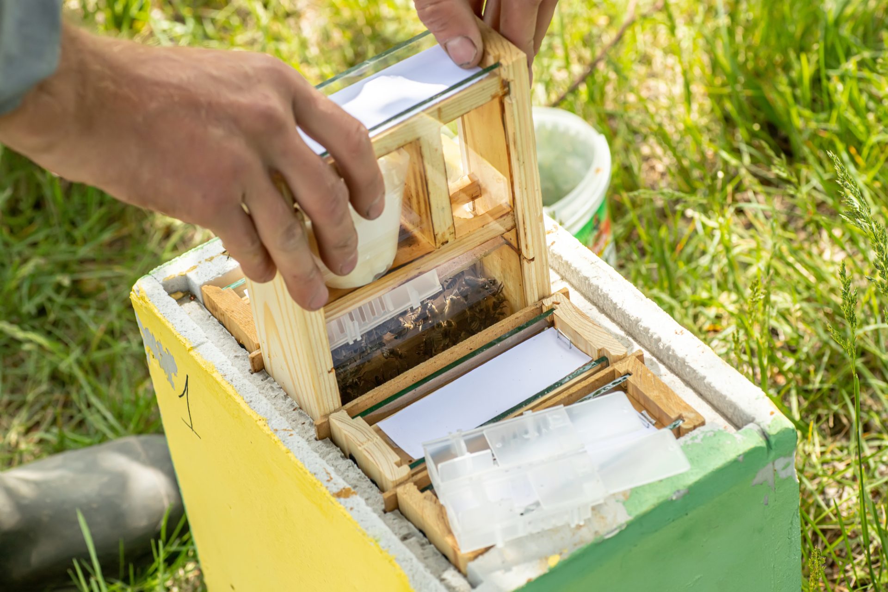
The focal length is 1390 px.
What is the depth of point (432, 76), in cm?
67.8
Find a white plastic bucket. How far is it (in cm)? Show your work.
Location: (575, 177)
Edge pixels: (553, 108), (610, 262)
Size in the image = √((610 − 553)² + (262 − 108)²) = 164 px
True size ≈ 13.5 cm
Depth = focal length × true size / size in the image = 1390 × 13.5 / 164 = 114.4 cm
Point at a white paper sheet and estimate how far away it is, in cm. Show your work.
Location: (484, 391)
Edge pixels: (391, 439), (575, 347)
Size in the image = √((575 − 391)² + (439 − 347)²) = 206 px
True size ≈ 10.7 cm
Depth = focal length × true size / size in the image = 1390 × 10.7 / 206 = 72.2 cm
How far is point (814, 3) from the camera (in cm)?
119.6
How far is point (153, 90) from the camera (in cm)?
57.7
